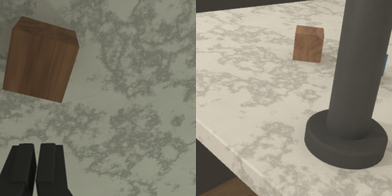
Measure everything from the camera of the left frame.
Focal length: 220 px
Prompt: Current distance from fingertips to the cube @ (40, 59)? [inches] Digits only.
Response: 3.5

